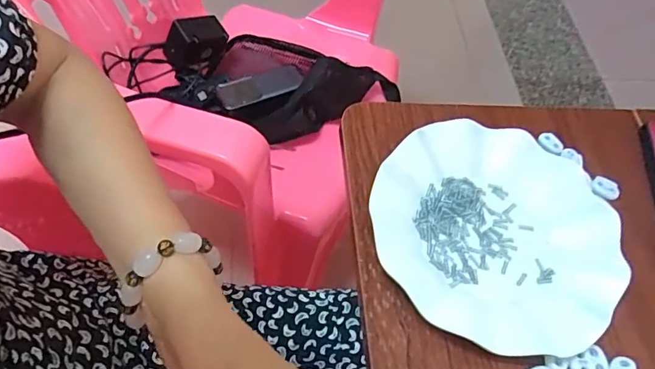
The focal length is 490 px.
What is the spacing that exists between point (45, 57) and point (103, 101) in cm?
5.0

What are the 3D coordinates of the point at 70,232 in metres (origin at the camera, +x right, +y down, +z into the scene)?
(-0.262, 0.048, 0.479)

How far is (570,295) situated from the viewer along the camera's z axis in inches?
14.12

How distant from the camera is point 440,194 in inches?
15.68

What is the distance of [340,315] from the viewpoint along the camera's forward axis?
463 millimetres

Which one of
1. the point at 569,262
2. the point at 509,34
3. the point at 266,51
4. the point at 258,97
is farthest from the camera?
the point at 509,34

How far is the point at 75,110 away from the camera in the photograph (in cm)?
28.6

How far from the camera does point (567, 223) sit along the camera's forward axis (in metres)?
0.394

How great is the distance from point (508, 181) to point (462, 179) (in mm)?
38

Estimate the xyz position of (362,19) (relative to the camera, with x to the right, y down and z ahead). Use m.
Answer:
(0.068, -0.326, 0.971)

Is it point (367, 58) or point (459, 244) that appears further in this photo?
point (367, 58)

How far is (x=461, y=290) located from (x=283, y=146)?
15.67 inches

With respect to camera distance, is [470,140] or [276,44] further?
[276,44]

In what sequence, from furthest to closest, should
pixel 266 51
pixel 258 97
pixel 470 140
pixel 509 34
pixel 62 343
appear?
pixel 509 34 > pixel 266 51 > pixel 258 97 > pixel 470 140 > pixel 62 343

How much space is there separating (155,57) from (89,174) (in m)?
0.489

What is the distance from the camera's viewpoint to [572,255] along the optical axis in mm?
380

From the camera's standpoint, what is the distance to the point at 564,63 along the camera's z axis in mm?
1422

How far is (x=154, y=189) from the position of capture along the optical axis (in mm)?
258

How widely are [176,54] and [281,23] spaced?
7.74 inches

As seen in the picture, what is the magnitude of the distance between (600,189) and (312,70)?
429 millimetres

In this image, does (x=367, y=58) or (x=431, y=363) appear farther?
(x=367, y=58)

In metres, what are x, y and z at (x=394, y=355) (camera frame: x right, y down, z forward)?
(0.045, 0.116, 0.331)

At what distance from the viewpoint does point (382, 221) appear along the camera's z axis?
0.359 meters
